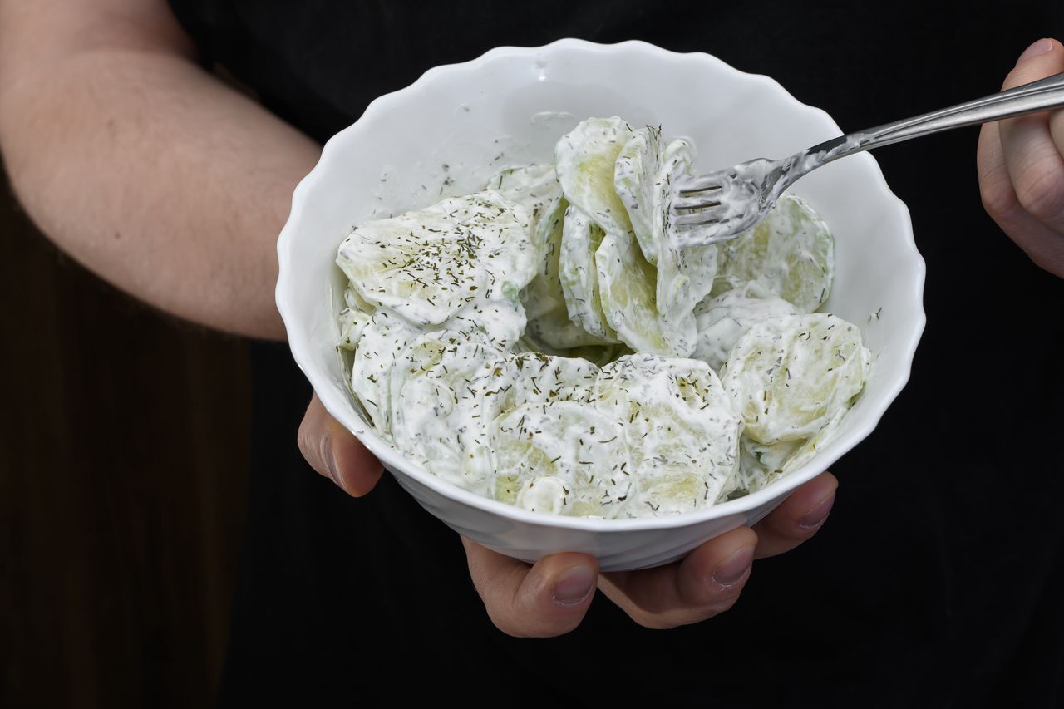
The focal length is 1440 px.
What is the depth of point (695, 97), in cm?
38.9
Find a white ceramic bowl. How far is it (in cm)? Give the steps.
Position in the image: (527, 130)
Opposite edges: (293, 209), (920, 279)
Apparent span = sqrt((920 - 293)^2 + (279 - 209)^2) = 631 px
Real span: about 16.5 cm
Depth = focal length * real span / apparent span = 1440 * 16.5 / 631 = 37.7 cm
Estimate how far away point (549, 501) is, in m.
0.327
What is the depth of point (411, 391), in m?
0.343
